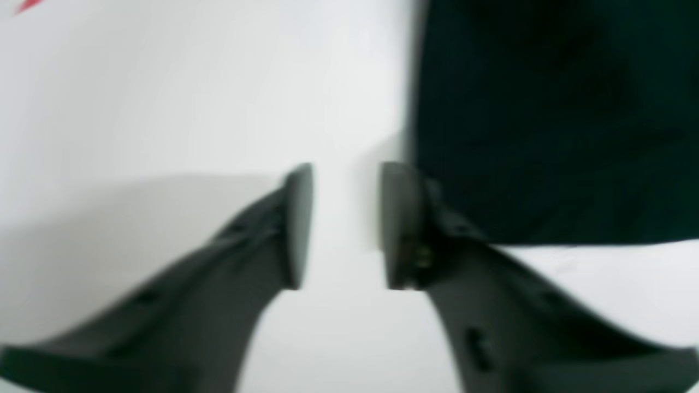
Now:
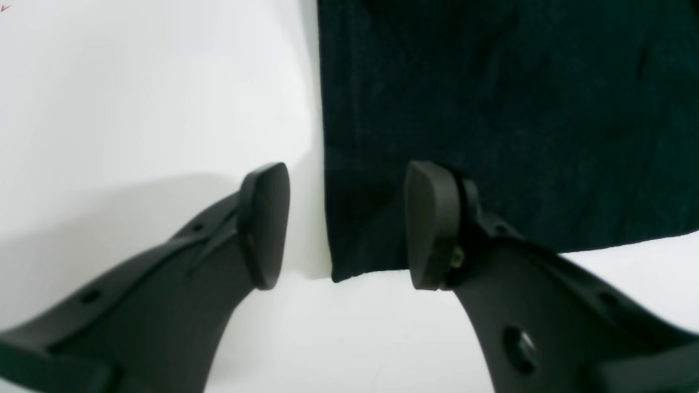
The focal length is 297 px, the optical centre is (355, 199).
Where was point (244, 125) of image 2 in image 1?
[319, 118]
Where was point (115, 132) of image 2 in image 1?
[205, 119]
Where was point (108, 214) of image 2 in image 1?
[194, 192]
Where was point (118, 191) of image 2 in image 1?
[203, 172]
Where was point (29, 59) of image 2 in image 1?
[134, 51]
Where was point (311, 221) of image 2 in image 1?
[373, 209]
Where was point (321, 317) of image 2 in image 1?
[377, 298]
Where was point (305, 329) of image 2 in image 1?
[362, 309]
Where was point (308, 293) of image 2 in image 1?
[366, 275]
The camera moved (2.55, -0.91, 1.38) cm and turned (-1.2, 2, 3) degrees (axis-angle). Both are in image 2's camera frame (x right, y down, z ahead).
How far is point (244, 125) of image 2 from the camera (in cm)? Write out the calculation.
In image 1: (319, 118)
Lens distortion: small
Corrected for the turn = (319, 118) rotated by (1.2, -2, -3) degrees = (304, 113)
Parallax in x = 304 - 244 = 60 px
Pixels from centre = 304 - 355 = -51 px
Depth = (focal length * move right - pixels from centre * move ahead) / parallax = (297 * 2.55 - (-51) * 1.38) / 60 = (757.35 - (-70.38)) / 60 = 827.73 / 60 = 13.8 cm
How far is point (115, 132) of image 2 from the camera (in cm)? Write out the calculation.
In image 1: (205, 119)
Lens distortion: small
Corrected for the turn = (205, 119) rotated by (1.2, -2, -3) degrees = (187, 119)
Parallax in x = 187 - 115 = 72 px
Pixels from centre = 187 - 355 = -168 px
Depth = (focal length * move right - pixels from centre * move ahead) / parallax = (297 * 2.55 - (-168) * 1.38) / 72 = (757.35 - (-231.84)) / 72 = 989.19 / 72 = 13.7 cm
